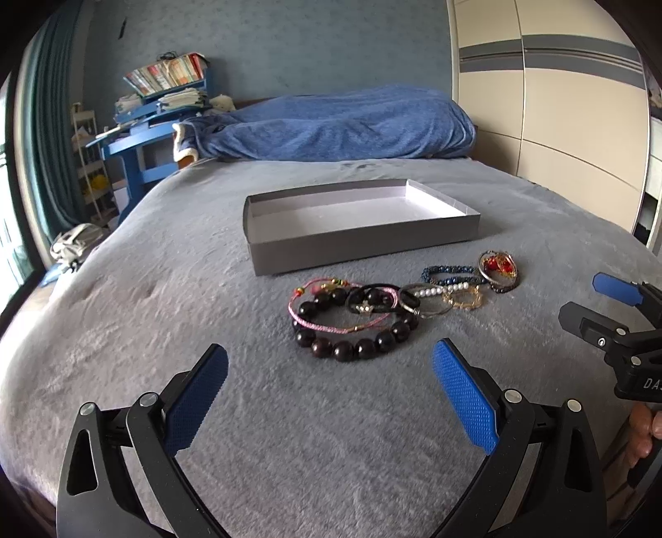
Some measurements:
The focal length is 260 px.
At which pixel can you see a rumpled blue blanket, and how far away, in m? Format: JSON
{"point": [331, 128], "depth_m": 0.957}

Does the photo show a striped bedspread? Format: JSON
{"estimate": false}

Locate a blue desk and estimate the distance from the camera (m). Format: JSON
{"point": [137, 141], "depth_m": 1.047}

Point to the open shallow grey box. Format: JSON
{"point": [360, 244]}

